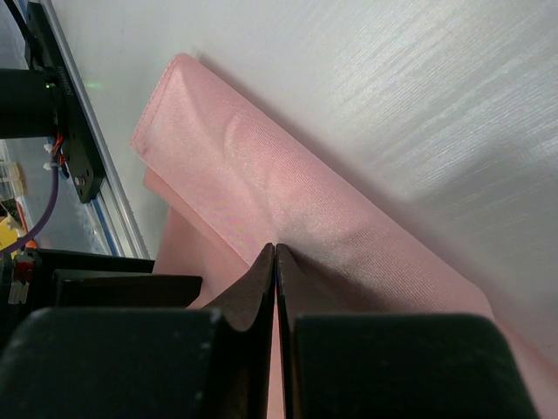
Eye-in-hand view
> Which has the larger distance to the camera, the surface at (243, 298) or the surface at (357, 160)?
surface at (357, 160)
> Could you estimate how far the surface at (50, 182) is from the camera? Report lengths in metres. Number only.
0.485
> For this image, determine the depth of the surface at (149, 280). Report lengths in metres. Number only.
0.179
